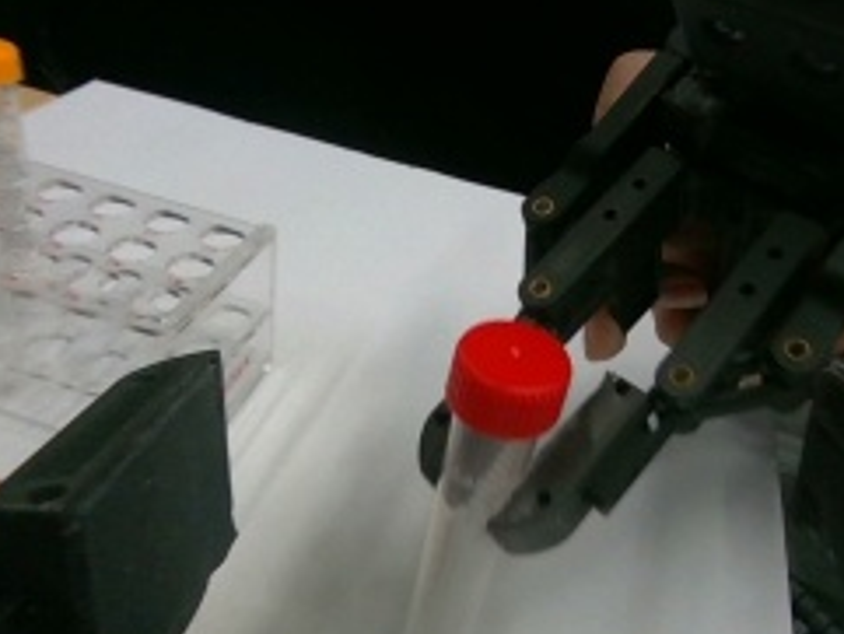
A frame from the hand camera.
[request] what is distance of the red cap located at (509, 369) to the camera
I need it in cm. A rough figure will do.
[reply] The red cap located at (509, 369) sits about 13cm away.
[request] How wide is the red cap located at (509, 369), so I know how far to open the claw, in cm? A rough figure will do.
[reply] I'd put it at 2cm.
